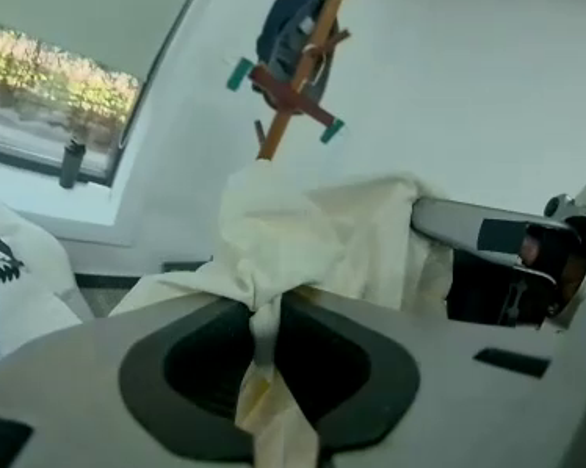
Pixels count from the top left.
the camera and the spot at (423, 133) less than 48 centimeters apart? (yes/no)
no
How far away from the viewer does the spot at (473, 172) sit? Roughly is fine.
95 centimeters
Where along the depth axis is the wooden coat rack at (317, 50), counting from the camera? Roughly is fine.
36 centimeters
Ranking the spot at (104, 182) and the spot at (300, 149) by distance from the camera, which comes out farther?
the spot at (300, 149)
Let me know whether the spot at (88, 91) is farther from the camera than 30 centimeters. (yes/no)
yes
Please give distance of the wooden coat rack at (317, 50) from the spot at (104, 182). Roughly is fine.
103 centimeters
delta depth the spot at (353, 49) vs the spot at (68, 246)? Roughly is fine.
30 centimeters
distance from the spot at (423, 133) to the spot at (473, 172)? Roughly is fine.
31 centimeters
